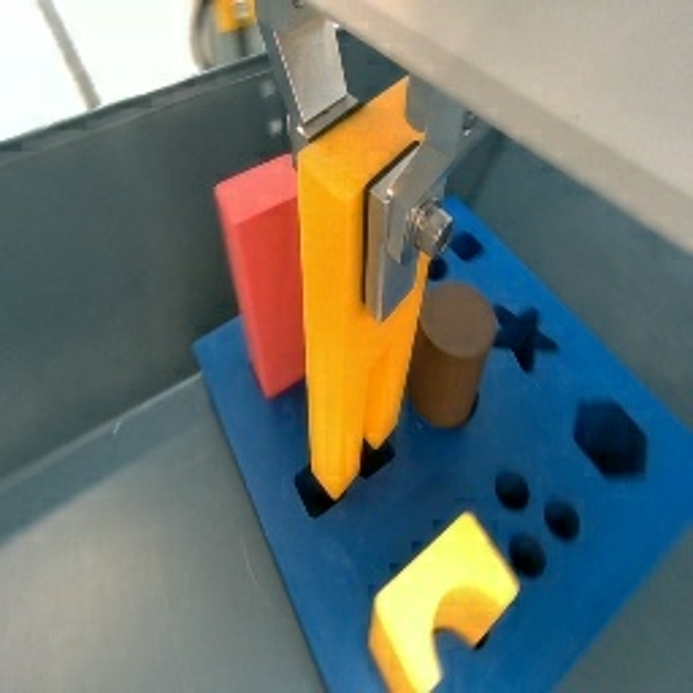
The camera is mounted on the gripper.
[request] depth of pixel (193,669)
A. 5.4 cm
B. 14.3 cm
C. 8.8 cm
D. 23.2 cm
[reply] D. 23.2 cm
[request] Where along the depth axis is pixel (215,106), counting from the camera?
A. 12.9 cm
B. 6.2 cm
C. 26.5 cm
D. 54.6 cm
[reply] C. 26.5 cm
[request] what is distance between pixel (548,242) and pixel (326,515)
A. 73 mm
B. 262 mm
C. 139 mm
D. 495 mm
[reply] B. 262 mm
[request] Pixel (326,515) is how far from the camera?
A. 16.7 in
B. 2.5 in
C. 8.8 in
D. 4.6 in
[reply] C. 8.8 in
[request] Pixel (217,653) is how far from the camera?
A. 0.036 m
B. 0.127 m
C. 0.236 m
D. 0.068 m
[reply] C. 0.236 m
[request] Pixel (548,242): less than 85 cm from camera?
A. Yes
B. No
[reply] A. Yes
